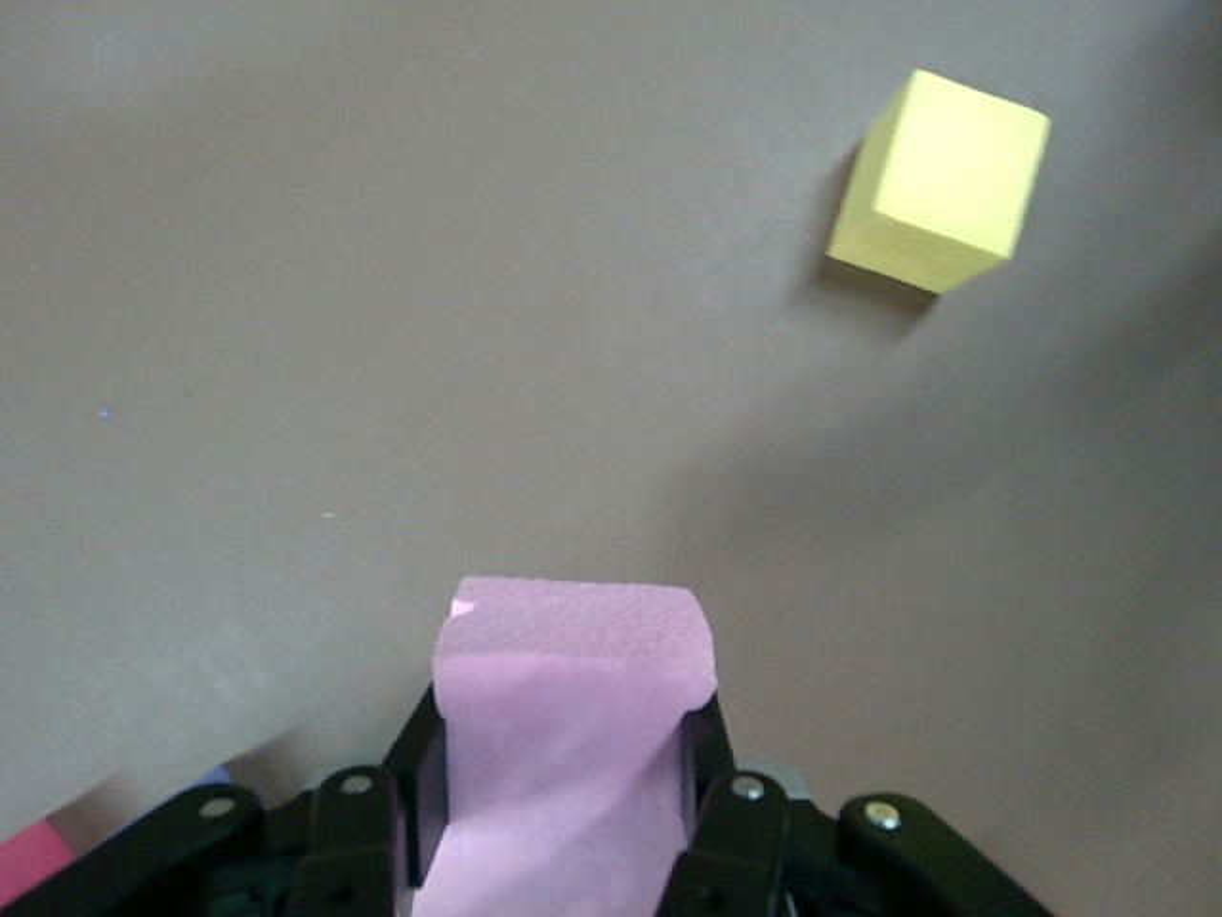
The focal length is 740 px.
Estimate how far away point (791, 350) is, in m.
0.352
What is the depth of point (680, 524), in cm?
35.0
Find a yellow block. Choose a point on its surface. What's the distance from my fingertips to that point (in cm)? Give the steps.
Where the fingertips would meet: at (570, 746), depth: about 16.4 cm
Yellow block: at (948, 161), depth: about 29.6 cm
Forward = object depth - fingertip depth = 29.6 - 16.4 = 13.2 cm
Right of the fingertips: about 14.4 cm
Down from the fingertips: about -18.5 cm
Total distance = sqrt(forward^2 + right^2 + down^2) = sqrt(13.2^2 + 14.4^2 + (-18.5)^2) = 26.9 cm
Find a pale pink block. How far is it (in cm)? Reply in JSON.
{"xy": [566, 682], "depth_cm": 13.9}
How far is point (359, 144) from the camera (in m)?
0.345
